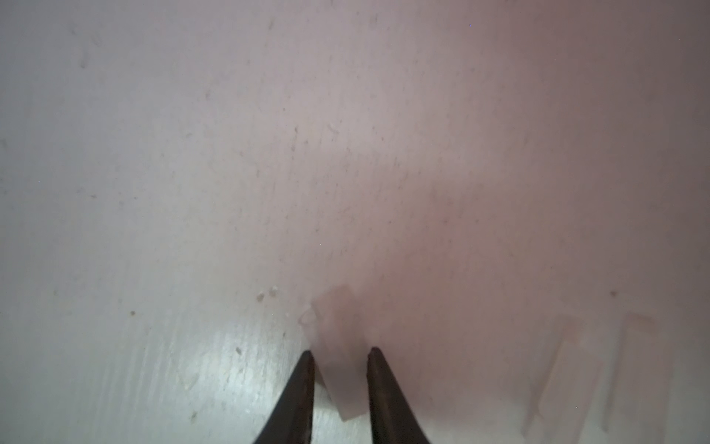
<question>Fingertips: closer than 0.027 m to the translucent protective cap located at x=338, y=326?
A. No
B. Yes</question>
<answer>B. Yes</answer>
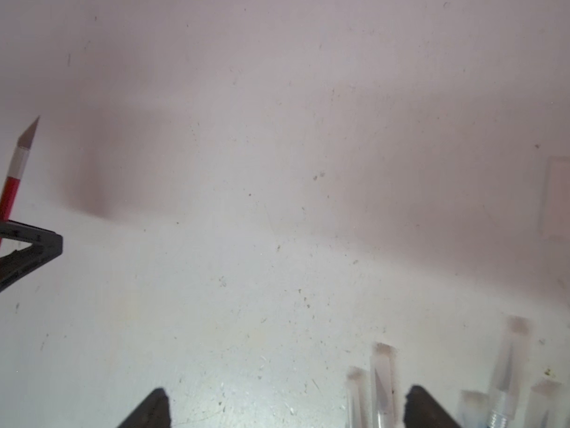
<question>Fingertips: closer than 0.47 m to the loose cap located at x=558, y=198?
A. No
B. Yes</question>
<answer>B. Yes</answer>
